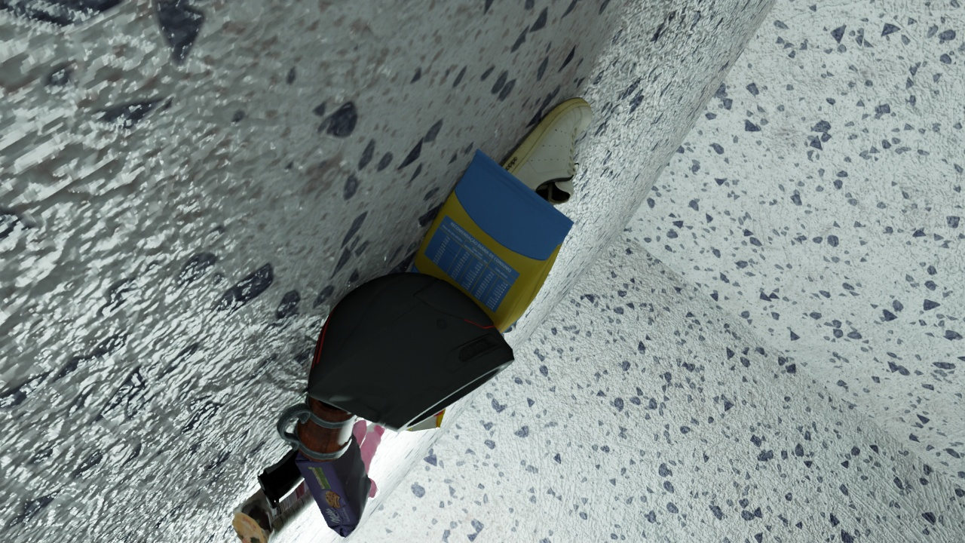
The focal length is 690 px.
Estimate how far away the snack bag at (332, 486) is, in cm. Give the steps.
Edges: (352, 436), (342, 536)
Real size ≈ 15.5 cm
Size in the image = sqrt((352 - 342)^2 + (536 - 436)^2) = 100 px
Depth = focal length * real size / size in the image = 690 * 15.5 / 100 = 107.0 cm
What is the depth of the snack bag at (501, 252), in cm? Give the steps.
Edges: (490, 157), (412, 269)
Real size ≈ 17.7 cm
Size in the image = sqrt((490 - 412)^2 + (269 - 157)^2) = 136 px
Depth = focal length * real size / size in the image = 690 * 17.7 / 136 = 89.8 cm
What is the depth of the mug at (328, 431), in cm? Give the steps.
Edges: (279, 415), (350, 444)
Real size ≈ 10.4 cm
Size in the image = sqrt((350 - 279)^2 + (444 - 415)^2) = 77 px
Depth = focal length * real size / size in the image = 690 * 10.4 / 77 = 93.2 cm
